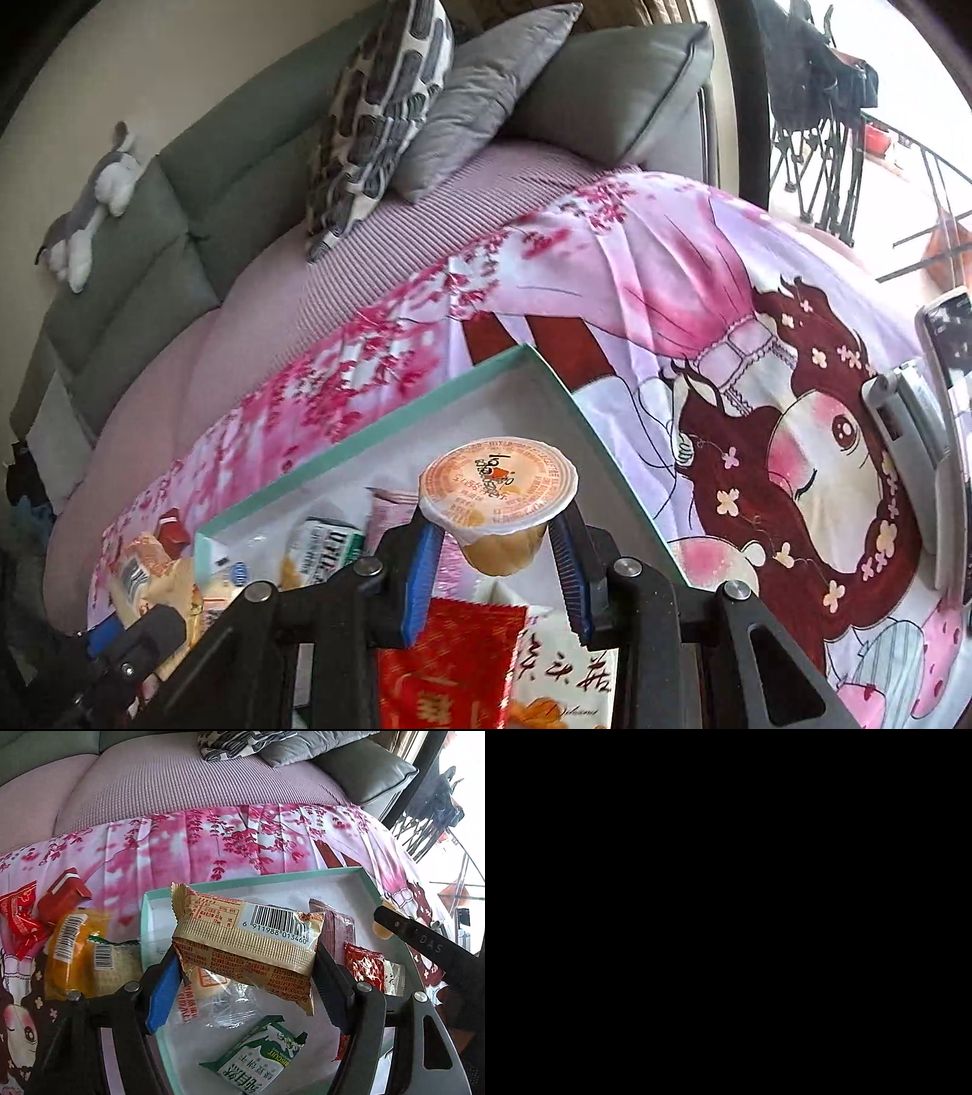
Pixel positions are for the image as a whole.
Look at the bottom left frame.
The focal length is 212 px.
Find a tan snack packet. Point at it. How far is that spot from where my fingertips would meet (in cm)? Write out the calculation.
Where the fingertips would meet: at (245, 945), depth ≈ 13.1 cm
Tan snack packet: at (247, 939), depth ≈ 9.9 cm
Forward = object depth − fingertip depth = 9.9 − 13.1 = -3.2 cm
Right of the fingertips ≈ 0.1 cm
Down from the fingertips ≈ -1.1 cm
Total distance = √(forward² + right² + down²) = √((-3.2)² + 0.1² + (-1.1)²) = 3.4 cm
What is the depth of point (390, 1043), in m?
0.145
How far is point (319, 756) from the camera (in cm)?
52.6
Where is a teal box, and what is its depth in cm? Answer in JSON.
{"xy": [257, 879], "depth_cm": 22.8}
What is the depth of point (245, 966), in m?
0.097
